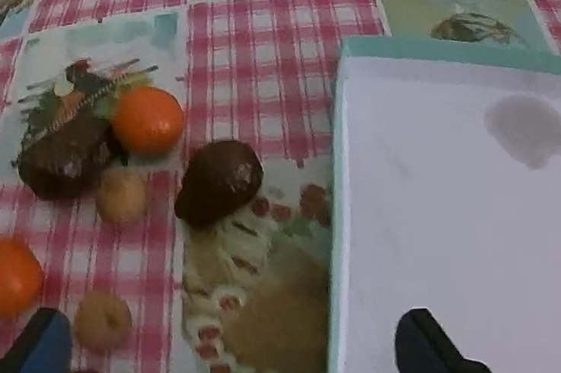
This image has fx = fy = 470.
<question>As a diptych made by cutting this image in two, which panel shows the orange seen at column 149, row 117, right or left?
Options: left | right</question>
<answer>left</answer>
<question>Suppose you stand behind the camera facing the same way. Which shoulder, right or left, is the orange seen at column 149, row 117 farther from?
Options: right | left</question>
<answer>right</answer>
